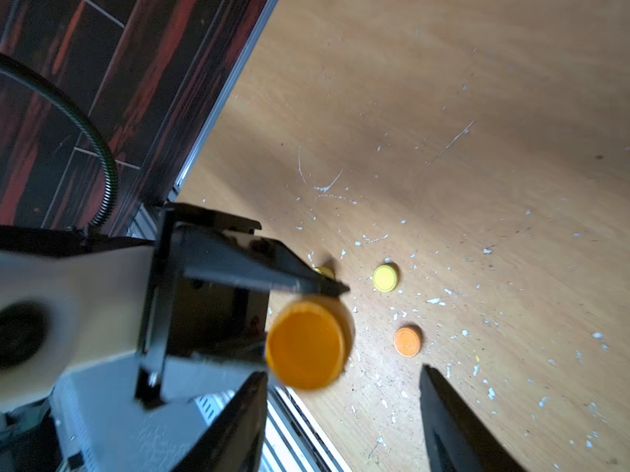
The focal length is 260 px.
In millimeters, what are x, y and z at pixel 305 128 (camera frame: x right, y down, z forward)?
(-13, -169, 447)

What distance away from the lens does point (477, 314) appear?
28.5cm

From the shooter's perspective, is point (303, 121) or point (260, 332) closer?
point (260, 332)

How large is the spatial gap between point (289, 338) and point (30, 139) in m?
0.654

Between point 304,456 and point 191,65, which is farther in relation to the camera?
point 191,65

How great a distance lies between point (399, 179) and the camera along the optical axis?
350 millimetres

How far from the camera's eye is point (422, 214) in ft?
1.080

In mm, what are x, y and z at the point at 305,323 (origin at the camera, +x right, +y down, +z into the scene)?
(-3, 31, 100)

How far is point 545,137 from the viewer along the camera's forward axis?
10.56 inches

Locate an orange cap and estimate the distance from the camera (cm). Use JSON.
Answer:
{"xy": [407, 342], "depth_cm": 31.5}

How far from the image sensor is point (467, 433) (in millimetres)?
58

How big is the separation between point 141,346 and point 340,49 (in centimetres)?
46.0

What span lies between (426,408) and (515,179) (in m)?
0.298

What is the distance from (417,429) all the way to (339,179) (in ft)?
1.051

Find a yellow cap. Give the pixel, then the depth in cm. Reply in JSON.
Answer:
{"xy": [384, 278], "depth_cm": 33.7}

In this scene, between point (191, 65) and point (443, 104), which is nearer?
point (443, 104)

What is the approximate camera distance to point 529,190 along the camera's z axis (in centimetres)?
27.1

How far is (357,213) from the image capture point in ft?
1.242

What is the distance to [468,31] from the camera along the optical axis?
324 mm
